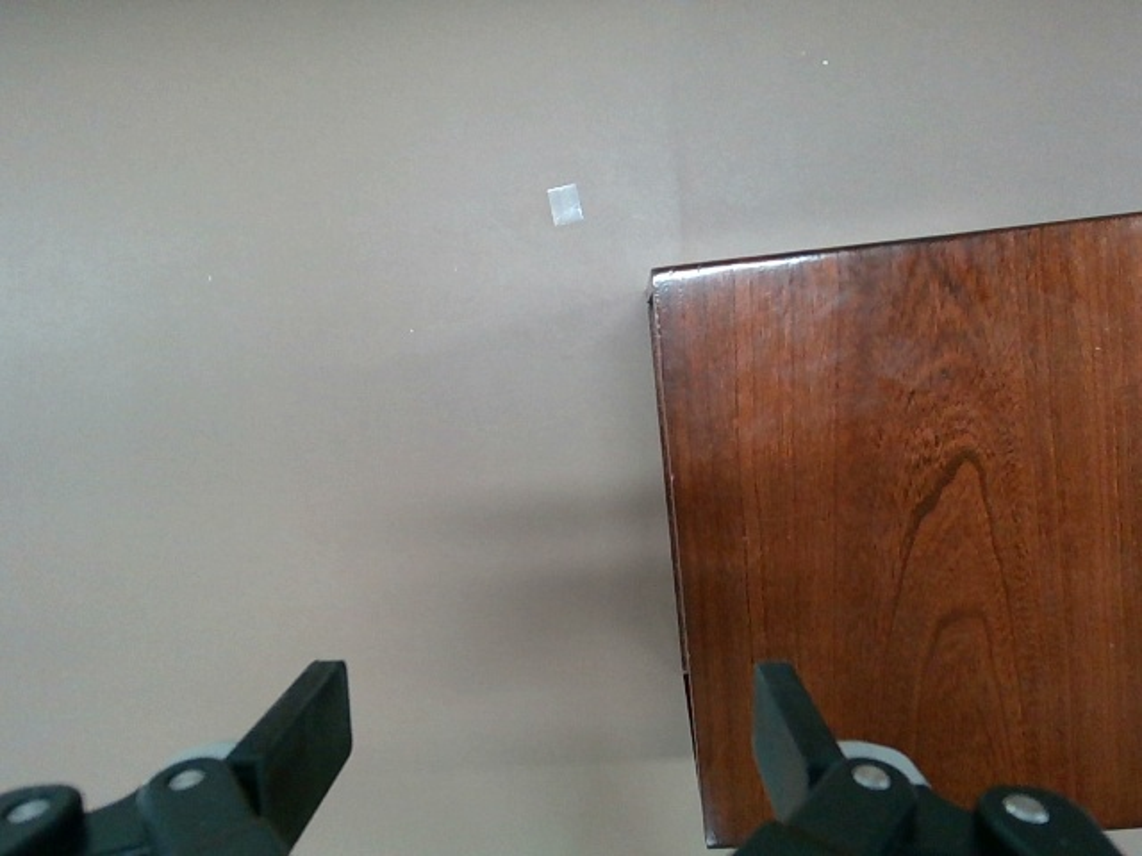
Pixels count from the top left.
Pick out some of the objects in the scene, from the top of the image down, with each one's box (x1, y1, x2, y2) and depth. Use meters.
- small white square sticker: [548, 184, 583, 226], 0.566 m
- brown wooden box: [651, 216, 1142, 845], 0.371 m

